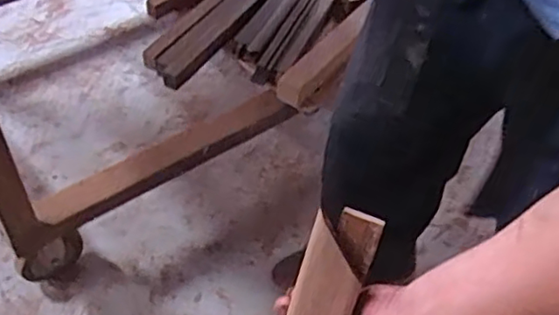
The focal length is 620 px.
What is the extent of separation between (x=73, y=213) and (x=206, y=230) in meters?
0.29

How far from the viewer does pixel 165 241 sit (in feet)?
3.79

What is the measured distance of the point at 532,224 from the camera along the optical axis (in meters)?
0.37

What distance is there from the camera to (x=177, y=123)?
137.0cm

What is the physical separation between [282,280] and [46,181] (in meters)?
0.53

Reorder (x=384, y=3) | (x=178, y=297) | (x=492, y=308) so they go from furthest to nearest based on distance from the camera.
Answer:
(x=178, y=297)
(x=384, y=3)
(x=492, y=308)

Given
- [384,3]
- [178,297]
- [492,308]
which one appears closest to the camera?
[492,308]

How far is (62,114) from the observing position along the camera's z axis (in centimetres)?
135.7

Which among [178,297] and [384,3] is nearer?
[384,3]

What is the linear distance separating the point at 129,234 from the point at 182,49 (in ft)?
1.19

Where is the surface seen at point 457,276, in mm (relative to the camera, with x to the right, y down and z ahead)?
(118, 79, 407)

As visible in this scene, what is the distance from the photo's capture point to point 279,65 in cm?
115.3

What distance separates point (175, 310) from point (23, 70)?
29.46 inches

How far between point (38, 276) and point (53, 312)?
0.07 meters

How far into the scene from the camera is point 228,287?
1085 mm

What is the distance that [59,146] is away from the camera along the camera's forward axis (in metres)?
1.29

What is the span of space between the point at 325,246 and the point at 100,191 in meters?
0.63

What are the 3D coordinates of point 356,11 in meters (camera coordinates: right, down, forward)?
(0.148, -0.281, 1.223)

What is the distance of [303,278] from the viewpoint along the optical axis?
0.45 meters

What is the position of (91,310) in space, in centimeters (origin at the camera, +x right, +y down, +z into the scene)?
(-32.2, 26.2, 103.2)

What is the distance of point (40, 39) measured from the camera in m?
1.52
